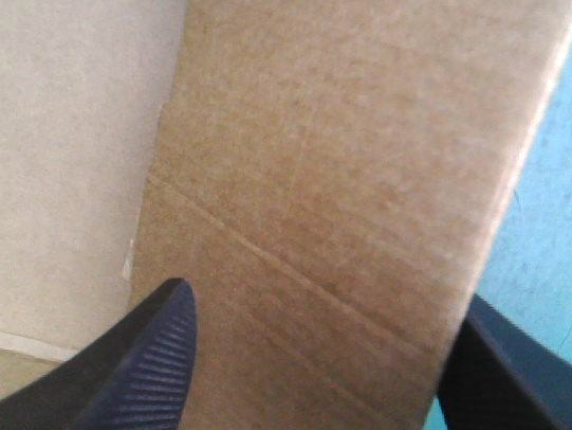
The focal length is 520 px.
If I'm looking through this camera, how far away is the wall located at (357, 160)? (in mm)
Somewhere near 108 millimetres.
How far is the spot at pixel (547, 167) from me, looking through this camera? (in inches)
Around 8.2 inches.
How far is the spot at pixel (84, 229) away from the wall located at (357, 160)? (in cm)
Roughly 13.7 centimetres in a straight line.
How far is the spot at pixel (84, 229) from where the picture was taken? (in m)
Its depth is about 0.207 metres.
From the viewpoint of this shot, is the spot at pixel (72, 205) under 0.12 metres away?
no
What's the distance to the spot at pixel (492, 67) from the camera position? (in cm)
Around 8.7 centimetres.
